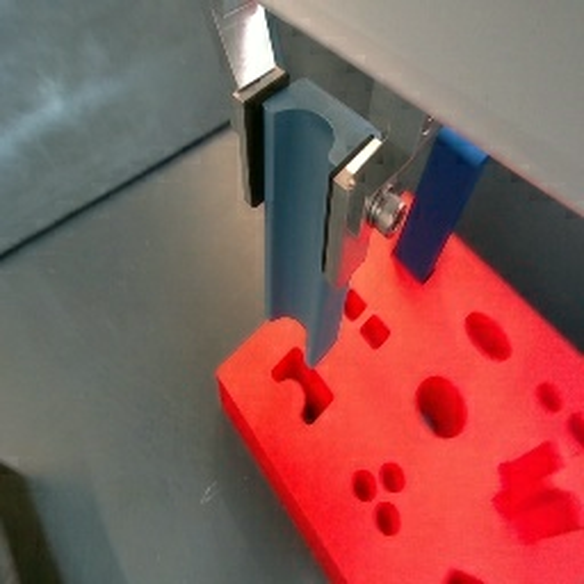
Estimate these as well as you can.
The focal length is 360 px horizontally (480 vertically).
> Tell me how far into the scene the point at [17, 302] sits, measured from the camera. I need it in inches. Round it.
Approximately 13 in.
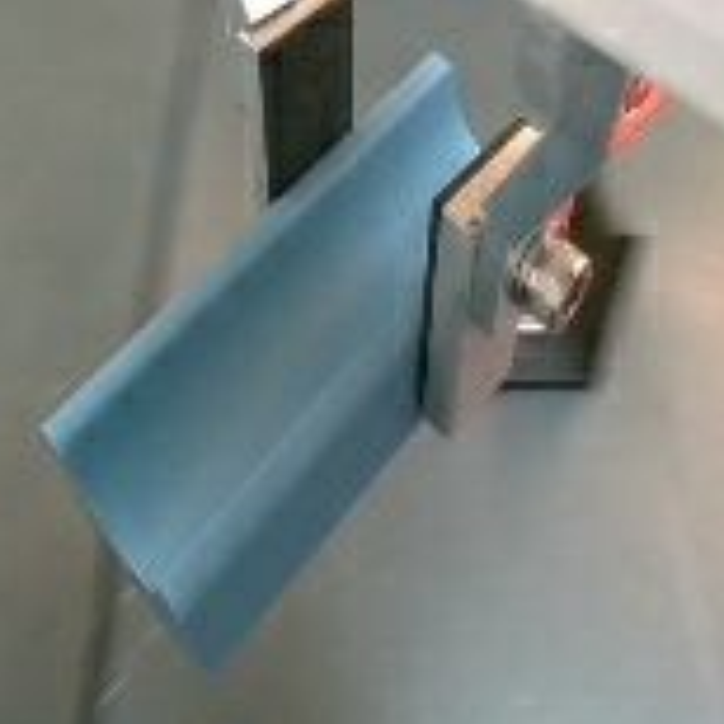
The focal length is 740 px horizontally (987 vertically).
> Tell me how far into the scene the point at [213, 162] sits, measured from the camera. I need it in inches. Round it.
Approximately 17 in.
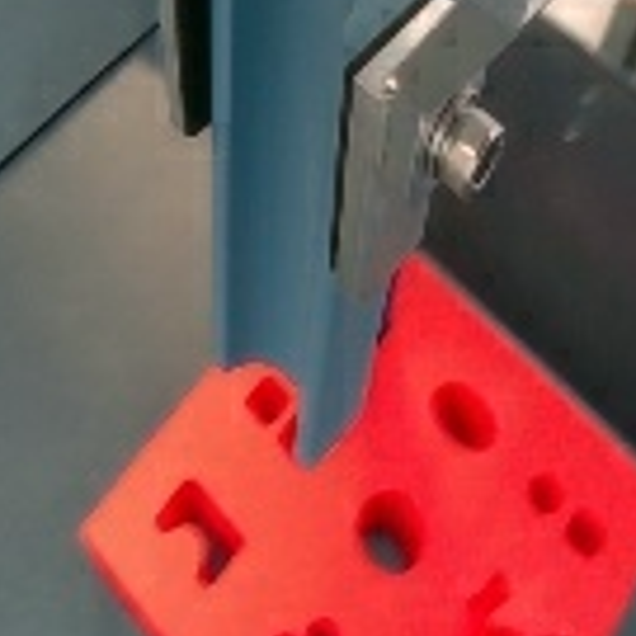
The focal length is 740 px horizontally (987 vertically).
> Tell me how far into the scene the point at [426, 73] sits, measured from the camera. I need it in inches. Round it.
Approximately 4 in.
